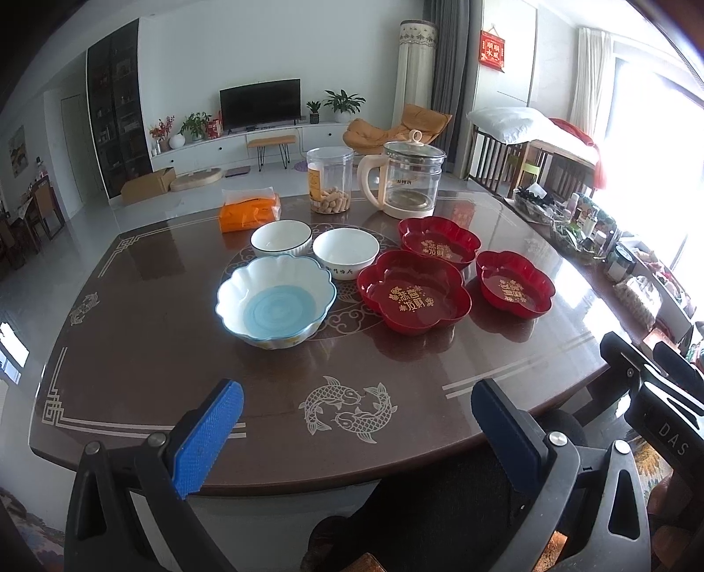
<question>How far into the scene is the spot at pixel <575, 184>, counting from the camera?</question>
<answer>I'd estimate 2.087 meters.</answer>
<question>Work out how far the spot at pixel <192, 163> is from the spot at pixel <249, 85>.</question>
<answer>Around 1.001 meters, point to point.</answer>
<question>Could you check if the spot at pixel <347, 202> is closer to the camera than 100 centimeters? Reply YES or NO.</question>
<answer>YES</answer>
